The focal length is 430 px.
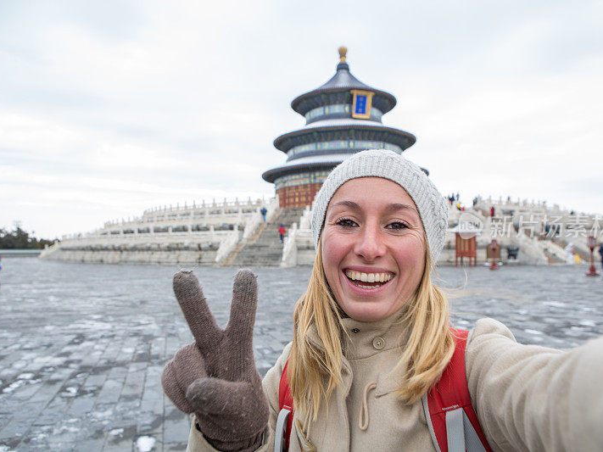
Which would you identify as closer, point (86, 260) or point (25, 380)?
point (25, 380)

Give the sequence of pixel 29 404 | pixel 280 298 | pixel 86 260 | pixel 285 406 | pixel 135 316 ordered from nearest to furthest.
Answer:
pixel 285 406, pixel 29 404, pixel 135 316, pixel 280 298, pixel 86 260

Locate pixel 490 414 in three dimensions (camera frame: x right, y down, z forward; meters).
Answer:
(0.53, 0.53, 1.19)

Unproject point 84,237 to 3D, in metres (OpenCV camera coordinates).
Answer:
(-17.18, 0.94, 33.95)

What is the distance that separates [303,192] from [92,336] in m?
28.5

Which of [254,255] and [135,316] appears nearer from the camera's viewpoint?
[135,316]

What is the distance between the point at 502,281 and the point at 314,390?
1318 cm

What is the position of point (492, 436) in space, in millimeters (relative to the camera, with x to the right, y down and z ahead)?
(549, 604, 1217)

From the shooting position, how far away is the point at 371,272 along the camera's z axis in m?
1.53

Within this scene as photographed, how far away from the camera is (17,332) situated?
682 centimetres

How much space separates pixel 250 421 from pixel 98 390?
11.7 ft

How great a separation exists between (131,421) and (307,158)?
107ft

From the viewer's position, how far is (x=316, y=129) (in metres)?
34.3

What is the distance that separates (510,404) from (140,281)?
611 inches

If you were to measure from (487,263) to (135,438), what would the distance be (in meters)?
20.9

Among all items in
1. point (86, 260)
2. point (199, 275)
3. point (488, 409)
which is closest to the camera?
point (488, 409)

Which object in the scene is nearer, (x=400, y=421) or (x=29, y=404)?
(x=400, y=421)

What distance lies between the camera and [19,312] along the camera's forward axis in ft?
29.0

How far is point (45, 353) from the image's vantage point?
18.3 feet

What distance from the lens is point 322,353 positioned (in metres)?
1.57

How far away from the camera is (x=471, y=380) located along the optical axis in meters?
1.32

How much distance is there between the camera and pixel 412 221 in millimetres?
1588

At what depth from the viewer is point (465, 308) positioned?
8310 mm
